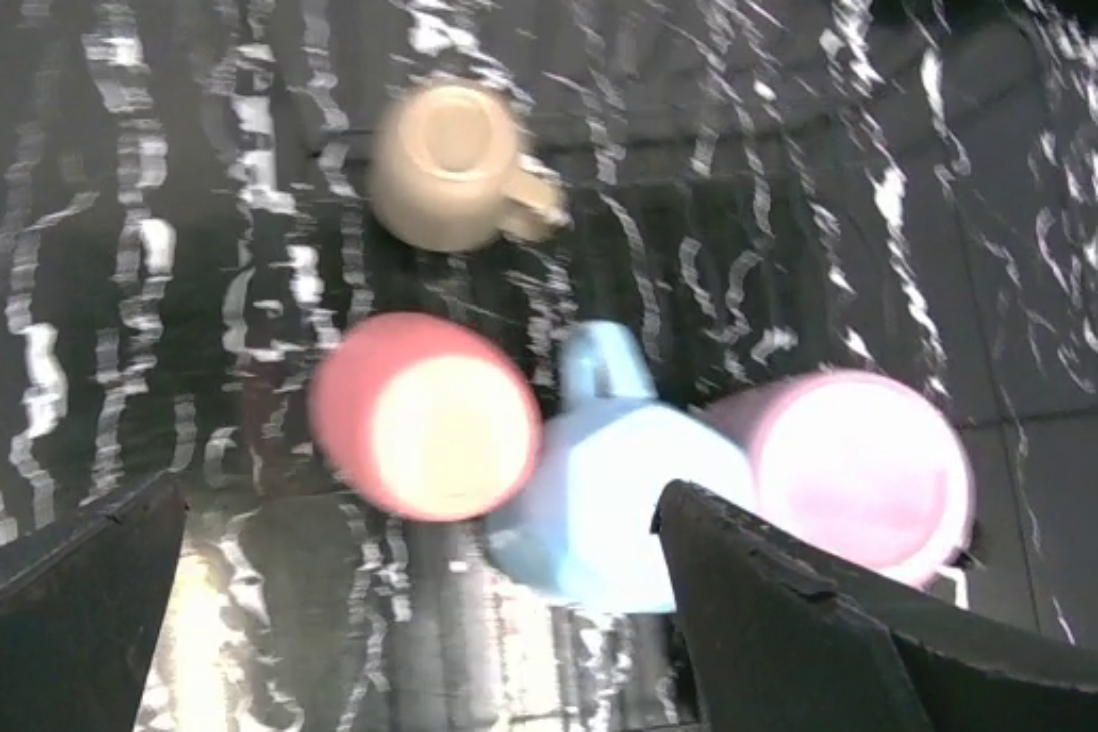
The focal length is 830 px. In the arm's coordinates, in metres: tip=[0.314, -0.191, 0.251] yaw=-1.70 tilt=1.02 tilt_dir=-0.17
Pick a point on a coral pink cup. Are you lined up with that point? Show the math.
Coral pink cup: at (424, 418)
Spot straight below the gripper: (403, 499)
Offset right in the picture ≈ 0.006 m
Offset up in the picture ≈ 0.025 m
Picture right, in the arm's axes = (cos(yaw), sin(yaw)) = (cos(-1.70), sin(-1.70)) = (-0.129, -0.992)
Picture up, in the arm's axes = (-sin(yaw), cos(yaw)) = (0.992, -0.129)
Move = offset right × picture right + offset up × picture up = 0.006 × (-0.129, -0.992) + 0.025 × (0.992, -0.129) = (0.024, -0.009) m
Goal = tip + move = (0.314, -0.191) + (0.024, -0.009) = (0.338, -0.200) m
Length of the move = √(0.024² + (-0.009)²) = 0.026 m
Lined up (within 0.02 m)? 0.026 ≥ 0.02, so no
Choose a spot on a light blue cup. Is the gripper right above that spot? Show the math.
Light blue cup: at (571, 537)
Spot straight below the gripper: (403, 499)
Offset right in the picture ≈ 0.053 m
Offset up in the picture ≈ -0.011 m
Picture right, in the arm's axes = (cos(yaw), sin(yaw)) = (cos(-1.70), sin(-1.70)) = (-0.129, -0.992)
Picture up, in the arm's axes = (-sin(yaw), cos(yaw)) = (0.992, -0.129)
Move = offset right × picture right + offset up × picture up = 0.053 × (-0.129, -0.992) + (-0.011) × (0.992, -0.129) = (-0.018, -0.051) m
Goal = tip + move = (0.314, -0.191) + (-0.018, -0.051) = (0.296, -0.242) m
Length of the move = √((-0.018)² + (-0.051)²) = 0.054 m
Lined up (within 0.02 m)? 0.054 ≥ 0.02, so no
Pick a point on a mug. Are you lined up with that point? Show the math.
Mug: at (454, 186)
Spot straight below the gripper: (403, 499)
Offset right in the picture ≈ 0.019 m
Offset up in the picture ≈ 0.125 m
Picture right, in the arm's axes = (cos(yaw), sin(yaw)) = (cos(-1.70), sin(-1.70)) = (-0.129, -0.992)
Picture up, in the arm's axes = (-sin(yaw), cos(yaw)) = (0.992, -0.129)
Move = offset right × picture right + offset up × picture up = 0.019 × (-0.129, -0.992) + 0.125 × (0.992, -0.129) = (0.122, -0.035) m
Goal = tip + move = (0.314, -0.191) + (0.122, -0.035) = (0.436, -0.226) m
Length of the move = √(0.122² + (-0.035)²) = 0.127 m
Lined up (within 0.02 m)? 0.127 ≥ 0.02, so no
